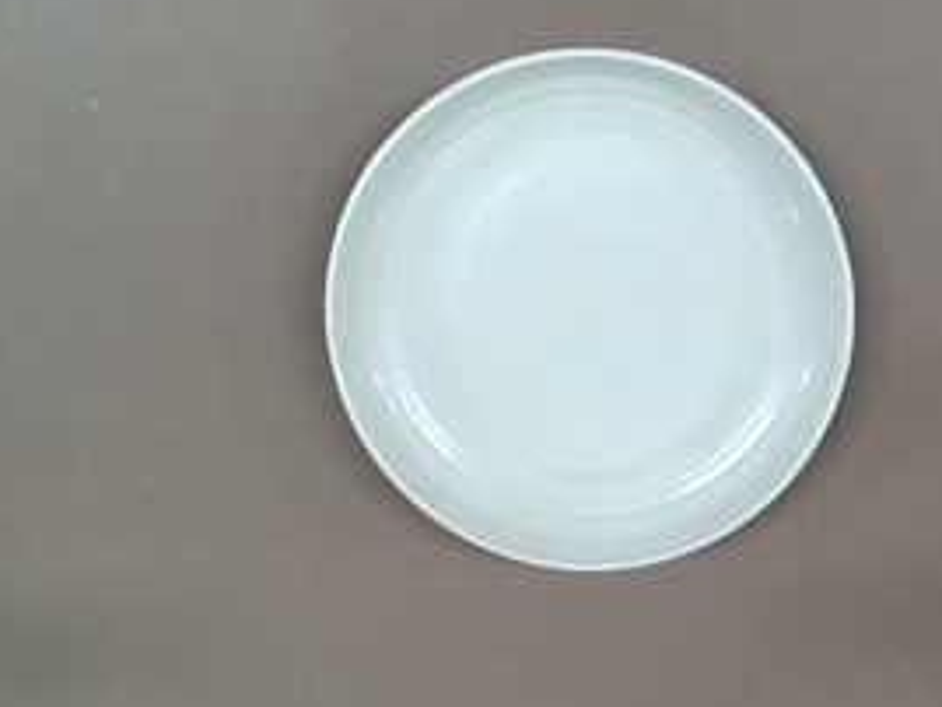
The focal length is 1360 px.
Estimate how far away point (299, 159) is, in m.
0.52
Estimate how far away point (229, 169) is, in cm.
51.6
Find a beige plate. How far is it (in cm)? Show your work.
Location: (590, 309)
Edges: (327, 311), (856, 311)
Size in pixels = 856 − 327 = 529 px
True size ≈ 19.9 cm
Depth = focal length × true size / size in pixels = 1360 × 19.9 / 529 = 51.2 cm
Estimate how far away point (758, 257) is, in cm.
52.2
